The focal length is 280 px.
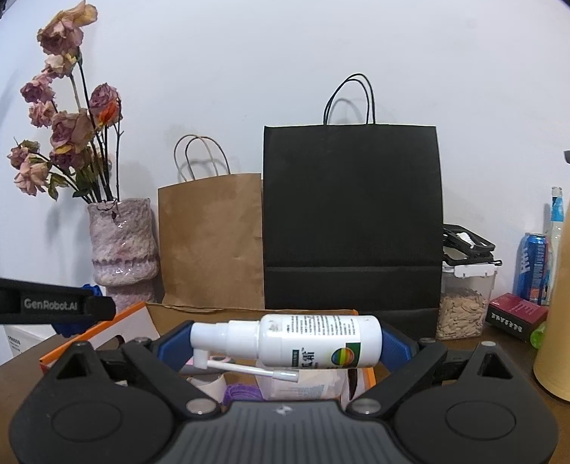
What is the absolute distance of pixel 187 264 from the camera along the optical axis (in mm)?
461

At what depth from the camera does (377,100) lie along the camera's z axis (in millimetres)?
460

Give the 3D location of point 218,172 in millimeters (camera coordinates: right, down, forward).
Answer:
(-124, -112, 510)

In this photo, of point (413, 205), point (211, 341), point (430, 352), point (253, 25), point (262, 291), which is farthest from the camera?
point (253, 25)

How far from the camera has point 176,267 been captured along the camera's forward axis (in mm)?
473

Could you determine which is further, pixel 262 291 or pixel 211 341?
pixel 262 291

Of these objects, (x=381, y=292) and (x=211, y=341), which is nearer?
(x=211, y=341)

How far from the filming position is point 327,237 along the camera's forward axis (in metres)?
0.381

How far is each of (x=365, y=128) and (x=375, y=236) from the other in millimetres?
155

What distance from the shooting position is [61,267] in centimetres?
59.4

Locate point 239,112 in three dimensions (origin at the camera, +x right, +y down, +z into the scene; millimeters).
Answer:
(-85, -228, 494)

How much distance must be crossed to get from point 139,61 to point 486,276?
32.40 inches

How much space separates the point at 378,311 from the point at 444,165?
0.991ft

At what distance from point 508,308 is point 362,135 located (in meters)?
0.388

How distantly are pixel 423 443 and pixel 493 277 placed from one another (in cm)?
43.9

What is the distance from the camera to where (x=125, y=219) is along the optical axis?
16.81 inches

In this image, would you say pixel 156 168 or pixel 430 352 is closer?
pixel 430 352

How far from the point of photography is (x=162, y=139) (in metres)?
0.520

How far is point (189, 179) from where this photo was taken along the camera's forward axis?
20.44 inches

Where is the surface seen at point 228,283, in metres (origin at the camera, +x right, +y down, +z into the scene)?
(-0.091, 0.082, 0.438)

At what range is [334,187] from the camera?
14.87 inches

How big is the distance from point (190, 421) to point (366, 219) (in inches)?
13.95

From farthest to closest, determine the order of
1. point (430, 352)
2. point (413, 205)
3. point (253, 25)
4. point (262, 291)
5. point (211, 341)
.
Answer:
1. point (253, 25)
2. point (262, 291)
3. point (413, 205)
4. point (211, 341)
5. point (430, 352)
